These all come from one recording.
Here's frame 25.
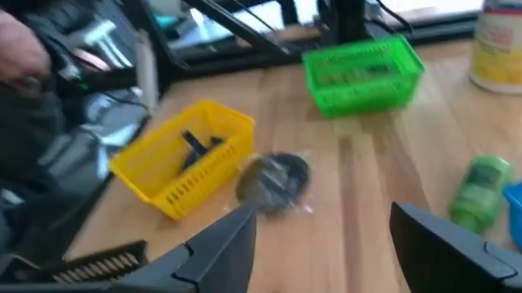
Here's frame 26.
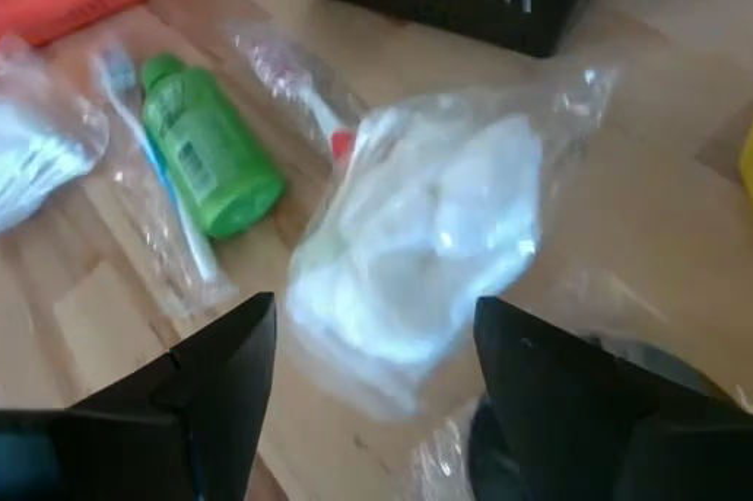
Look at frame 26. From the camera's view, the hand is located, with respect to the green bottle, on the right.
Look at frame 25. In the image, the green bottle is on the right.
